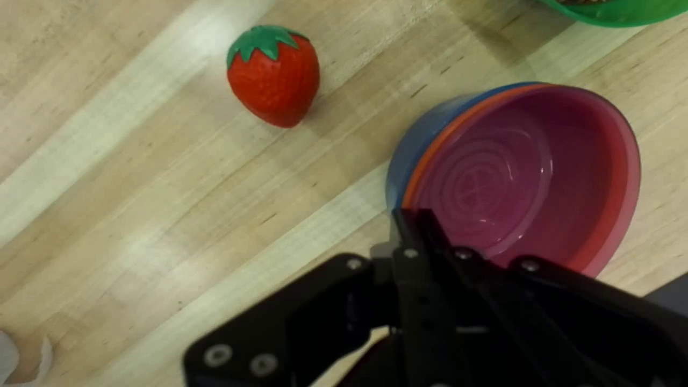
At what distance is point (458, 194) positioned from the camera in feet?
0.743

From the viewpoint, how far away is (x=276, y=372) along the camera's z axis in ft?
0.277

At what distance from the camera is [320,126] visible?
0.758 ft

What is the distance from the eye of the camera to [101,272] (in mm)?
261

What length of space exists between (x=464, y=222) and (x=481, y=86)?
3.14 inches

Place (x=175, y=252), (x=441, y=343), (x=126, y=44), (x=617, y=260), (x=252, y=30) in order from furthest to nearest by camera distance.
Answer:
(x=617, y=260)
(x=175, y=252)
(x=126, y=44)
(x=252, y=30)
(x=441, y=343)

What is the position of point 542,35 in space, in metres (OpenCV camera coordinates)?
(0.109, -0.088, 0.219)

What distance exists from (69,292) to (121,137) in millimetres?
120

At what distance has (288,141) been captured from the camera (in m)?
0.234

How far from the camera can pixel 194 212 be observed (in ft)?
0.814

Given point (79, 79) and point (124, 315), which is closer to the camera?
point (79, 79)

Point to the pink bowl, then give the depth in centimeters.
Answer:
(505, 177), 22.5 centimeters

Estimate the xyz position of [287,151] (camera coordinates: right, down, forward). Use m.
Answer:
(-0.034, -0.026, 0.236)

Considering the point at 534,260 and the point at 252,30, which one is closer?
the point at 534,260

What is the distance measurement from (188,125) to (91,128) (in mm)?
54

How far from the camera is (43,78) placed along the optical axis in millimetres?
213

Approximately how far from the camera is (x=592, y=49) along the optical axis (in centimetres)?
22.3

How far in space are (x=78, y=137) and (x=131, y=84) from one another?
4.6 centimetres
